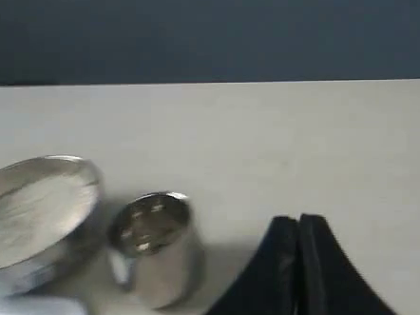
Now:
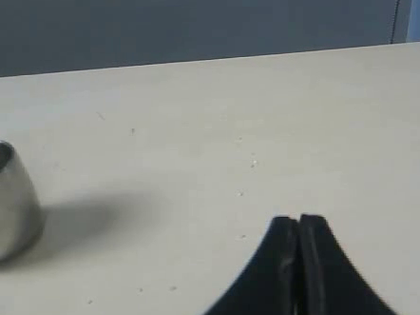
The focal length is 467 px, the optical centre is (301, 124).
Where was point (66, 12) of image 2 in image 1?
[246, 9]
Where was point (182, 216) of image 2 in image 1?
hidden
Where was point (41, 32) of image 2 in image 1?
[223, 26]
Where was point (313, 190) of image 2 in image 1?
out of view
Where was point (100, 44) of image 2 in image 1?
[271, 39]
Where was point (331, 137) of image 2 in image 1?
out of view
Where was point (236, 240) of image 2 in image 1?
out of view
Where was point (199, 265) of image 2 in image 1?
out of view
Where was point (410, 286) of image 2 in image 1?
out of view
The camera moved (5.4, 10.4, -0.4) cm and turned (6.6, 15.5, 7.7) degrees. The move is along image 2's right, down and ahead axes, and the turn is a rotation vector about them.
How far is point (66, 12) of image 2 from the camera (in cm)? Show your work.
In image 1: (246, 9)
Lens distortion: small
With the camera's turn undone = (246, 9) rotated by (-6.6, -15.5, -7.7) degrees = (101, 76)
Disparity in y = 76 - 12 = 64 px
Pixels from centre = 76 - 124 = -48 px
Depth = (focal length * move down - pixels from centre * move ahead) / disparity = (467 * 10.4 - (-48) * (-0.4)) / 64 = (4856.8 - 19.2) / 64 = 4837.6 / 64 = 75.6 cm
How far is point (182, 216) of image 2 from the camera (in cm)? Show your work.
In image 1: hidden, so can't triangulate
Depth by eye ≈ 37.6 cm
